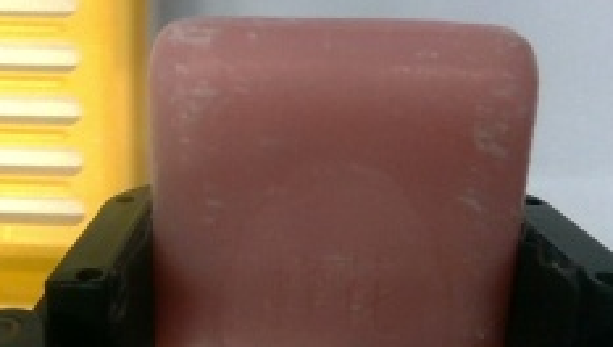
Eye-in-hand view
lens-to-pink soap at pixel (335, 269) distance:
8.0cm
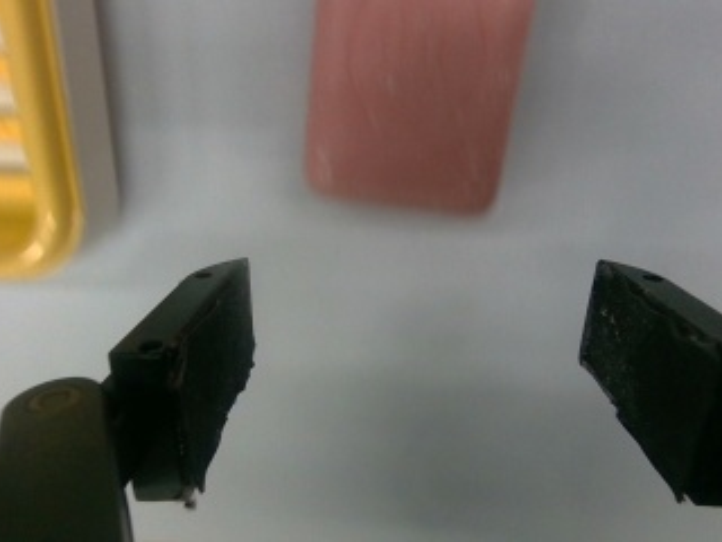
lens-to-soap at pixel (414, 102) distance:
11.9cm
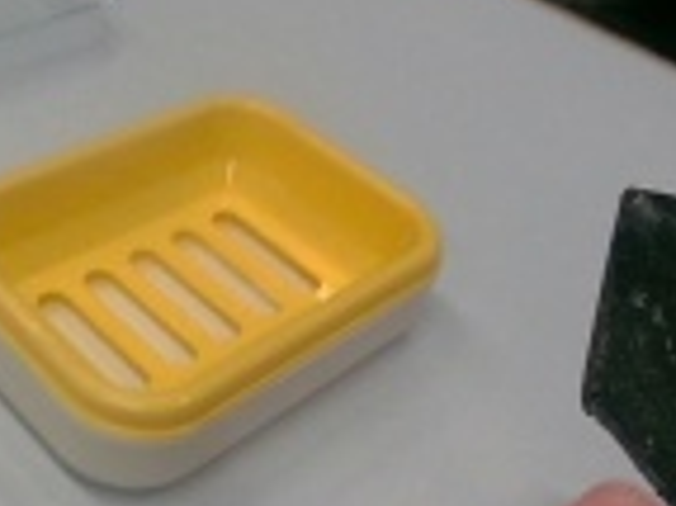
lens-to-surface at (78, 224) distance:
29.4cm
